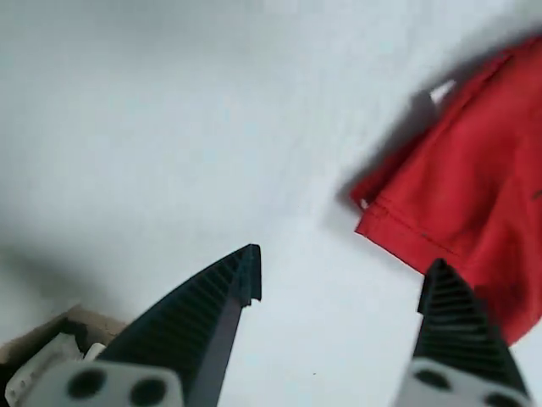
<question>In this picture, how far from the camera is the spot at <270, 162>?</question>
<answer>About 227 mm.</answer>
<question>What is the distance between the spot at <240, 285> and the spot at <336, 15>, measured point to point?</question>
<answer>About 151 mm.</answer>
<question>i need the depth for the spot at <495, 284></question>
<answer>About 235 mm.</answer>
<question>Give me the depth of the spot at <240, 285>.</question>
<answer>About 120 mm.</answer>
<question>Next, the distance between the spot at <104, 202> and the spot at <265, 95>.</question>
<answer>About 116 mm.</answer>
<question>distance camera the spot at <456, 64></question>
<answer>About 211 mm.</answer>
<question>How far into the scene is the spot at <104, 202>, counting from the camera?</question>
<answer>About 233 mm.</answer>
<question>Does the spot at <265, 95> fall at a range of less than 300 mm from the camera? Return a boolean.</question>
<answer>True</answer>
